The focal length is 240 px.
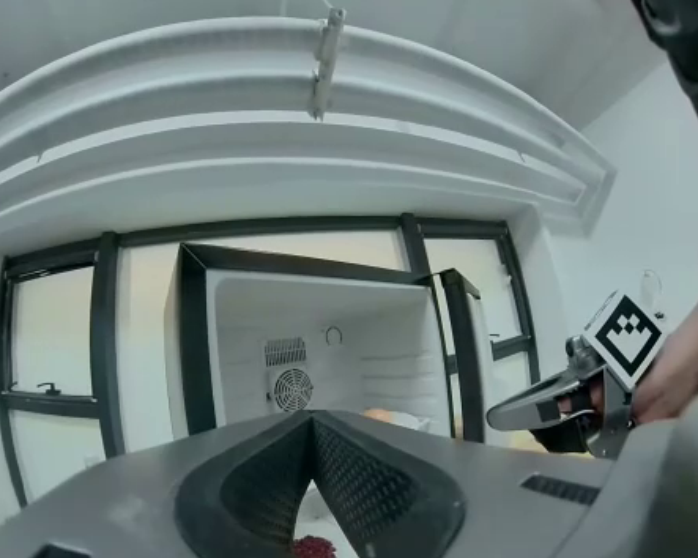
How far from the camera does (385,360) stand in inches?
18.76

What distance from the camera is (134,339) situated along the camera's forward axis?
830mm

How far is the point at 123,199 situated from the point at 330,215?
1.003 meters

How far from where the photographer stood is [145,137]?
68.5cm

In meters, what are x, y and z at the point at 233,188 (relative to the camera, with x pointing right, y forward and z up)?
(-0.467, 0.890, 0.389)

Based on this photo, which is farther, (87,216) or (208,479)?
(87,216)

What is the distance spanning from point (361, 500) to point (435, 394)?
383 mm

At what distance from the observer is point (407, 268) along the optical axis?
1.373 m

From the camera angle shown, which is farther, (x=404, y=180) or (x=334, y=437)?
(x=404, y=180)

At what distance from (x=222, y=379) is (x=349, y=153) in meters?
1.096

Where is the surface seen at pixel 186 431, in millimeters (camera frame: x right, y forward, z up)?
(-115, 128, -112)

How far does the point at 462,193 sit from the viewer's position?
1.261 m

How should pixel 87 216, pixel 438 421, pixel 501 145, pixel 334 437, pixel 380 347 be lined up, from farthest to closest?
1. pixel 501 145
2. pixel 87 216
3. pixel 380 347
4. pixel 438 421
5. pixel 334 437

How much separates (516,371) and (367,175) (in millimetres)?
1594

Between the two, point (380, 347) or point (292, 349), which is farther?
point (380, 347)

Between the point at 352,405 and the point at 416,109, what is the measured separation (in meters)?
1.113

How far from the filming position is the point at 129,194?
727 millimetres

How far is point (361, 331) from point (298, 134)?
901 millimetres

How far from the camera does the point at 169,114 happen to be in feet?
2.035

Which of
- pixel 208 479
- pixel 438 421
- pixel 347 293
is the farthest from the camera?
pixel 438 421

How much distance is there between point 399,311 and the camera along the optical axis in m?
0.465

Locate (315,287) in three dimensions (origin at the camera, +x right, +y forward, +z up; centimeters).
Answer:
(-3.7, 26.3, -1.0)

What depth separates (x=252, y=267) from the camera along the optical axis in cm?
20.1
